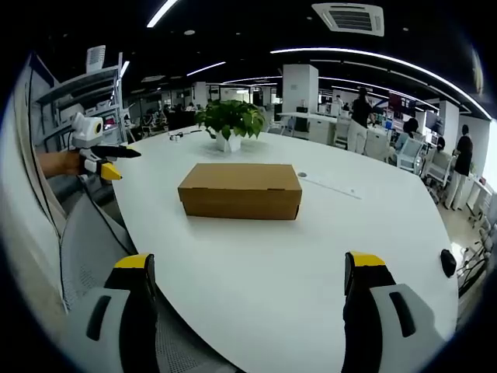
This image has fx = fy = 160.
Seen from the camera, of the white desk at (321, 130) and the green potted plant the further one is the white desk.
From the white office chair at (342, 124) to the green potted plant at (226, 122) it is 273.2 cm.
